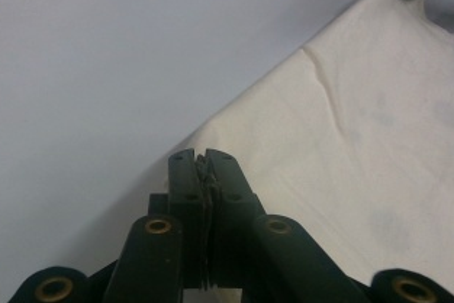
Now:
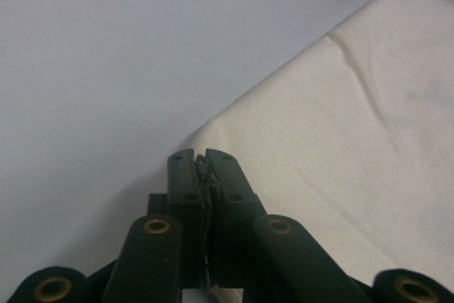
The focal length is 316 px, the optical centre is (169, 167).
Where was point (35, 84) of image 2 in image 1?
[6, 101]
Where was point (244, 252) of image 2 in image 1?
on the gripper
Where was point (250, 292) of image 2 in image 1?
on the gripper
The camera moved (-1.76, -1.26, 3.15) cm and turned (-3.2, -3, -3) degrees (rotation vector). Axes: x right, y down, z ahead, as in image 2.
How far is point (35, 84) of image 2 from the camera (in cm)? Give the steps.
In image 1: (6, 101)
Lens distortion: small
With the camera's turn undone = (6, 101) rotated by (3.2, 3, 3) degrees = (28, 76)
Shift in y = 76 − 84 = -8 px, too small to triangulate
Estimated depth ≈ 14.0 cm
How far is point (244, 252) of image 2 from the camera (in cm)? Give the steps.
In image 1: it moves with the camera, so can't triangulate
Estimated depth ≈ 7.7 cm
